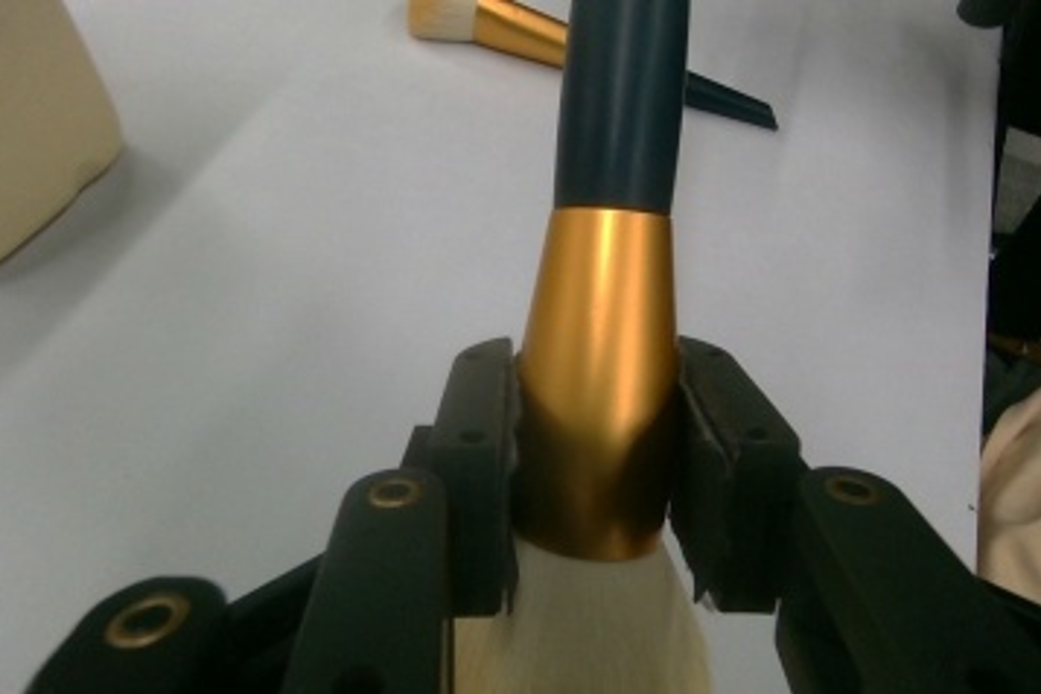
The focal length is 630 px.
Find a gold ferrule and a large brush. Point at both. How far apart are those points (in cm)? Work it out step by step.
Gold ferrule: at (599, 357), depth ≈ 7.4 cm
Large brush: at (599, 637), depth ≈ 7.3 cm
Gap across the image ≈ 3.3 cm
Depth gap = 7.4 - 7.3 = 0.1 cm
Distance = √(gap across the image² + depth gap²) = √(3.3² + 0.1²) = 3.3 cm
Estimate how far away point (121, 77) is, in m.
0.243
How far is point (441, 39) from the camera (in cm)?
28.1
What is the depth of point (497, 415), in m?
0.072
